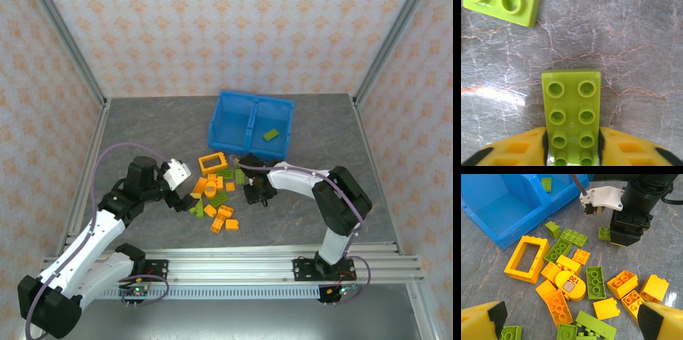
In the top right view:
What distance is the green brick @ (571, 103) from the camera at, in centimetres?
7.6 centimetres
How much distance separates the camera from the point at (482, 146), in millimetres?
97 millimetres
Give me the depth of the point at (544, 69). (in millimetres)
81 millimetres
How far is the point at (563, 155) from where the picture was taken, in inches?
3.3 inches
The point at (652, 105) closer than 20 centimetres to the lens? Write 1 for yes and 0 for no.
1
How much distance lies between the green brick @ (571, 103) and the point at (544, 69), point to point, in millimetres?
26 millimetres
